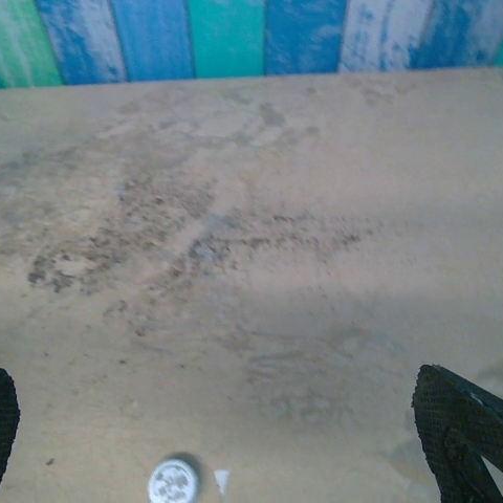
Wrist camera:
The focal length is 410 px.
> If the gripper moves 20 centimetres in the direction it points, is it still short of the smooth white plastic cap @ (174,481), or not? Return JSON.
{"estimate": false}
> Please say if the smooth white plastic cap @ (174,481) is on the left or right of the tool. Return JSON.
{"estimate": "left"}
